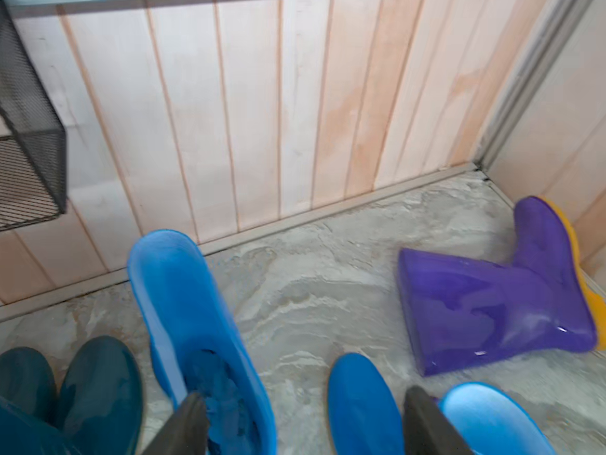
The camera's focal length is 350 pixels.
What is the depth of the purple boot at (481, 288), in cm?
52.3
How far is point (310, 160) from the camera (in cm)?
56.7
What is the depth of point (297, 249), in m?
0.565
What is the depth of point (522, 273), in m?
0.508
